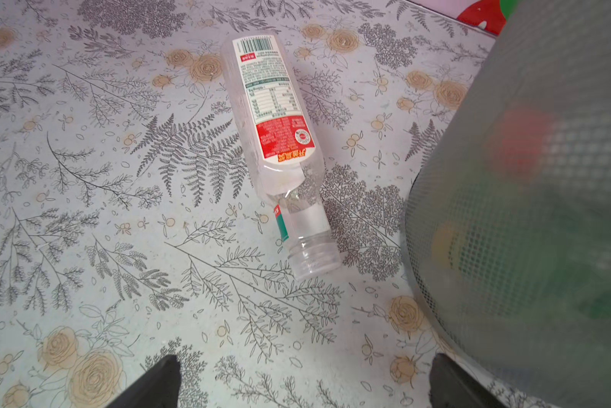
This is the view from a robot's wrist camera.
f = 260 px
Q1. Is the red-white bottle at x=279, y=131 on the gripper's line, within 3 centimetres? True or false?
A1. false

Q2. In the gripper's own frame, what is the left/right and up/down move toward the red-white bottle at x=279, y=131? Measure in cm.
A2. 1.7 centimetres left and 5.7 centimetres up

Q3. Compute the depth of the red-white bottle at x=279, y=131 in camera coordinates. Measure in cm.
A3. 20.0 centimetres

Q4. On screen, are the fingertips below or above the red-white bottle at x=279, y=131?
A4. below

